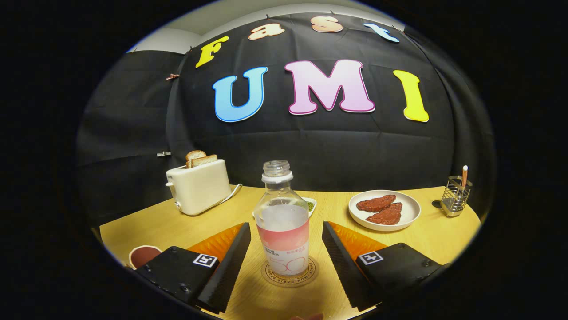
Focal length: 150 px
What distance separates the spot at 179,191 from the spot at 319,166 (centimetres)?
Roughly 49.0 cm.
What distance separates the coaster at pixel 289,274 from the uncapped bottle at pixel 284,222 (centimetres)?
Roughly 10.6 cm.
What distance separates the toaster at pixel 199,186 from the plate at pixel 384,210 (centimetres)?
Roughly 52.4 cm.
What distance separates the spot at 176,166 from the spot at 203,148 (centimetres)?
Roughly 35.1 cm.
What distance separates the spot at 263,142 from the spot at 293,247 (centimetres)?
Roughly 51.2 cm.
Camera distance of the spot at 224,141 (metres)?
The depth is 0.647 m.
